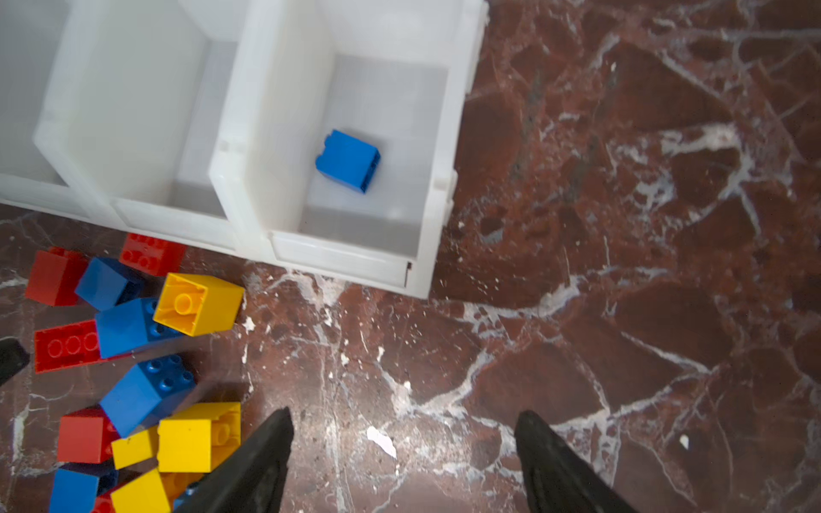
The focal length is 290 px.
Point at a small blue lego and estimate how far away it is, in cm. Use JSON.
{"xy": [349, 159], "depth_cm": 21.4}
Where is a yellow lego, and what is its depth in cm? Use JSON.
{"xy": [201, 302], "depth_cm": 19.5}
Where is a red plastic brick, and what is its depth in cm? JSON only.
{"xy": [58, 268], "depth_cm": 24.1}
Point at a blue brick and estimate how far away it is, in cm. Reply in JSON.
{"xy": [152, 389], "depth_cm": 20.4}
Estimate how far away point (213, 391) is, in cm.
23.2
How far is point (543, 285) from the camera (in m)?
0.21
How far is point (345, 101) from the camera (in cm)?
23.6
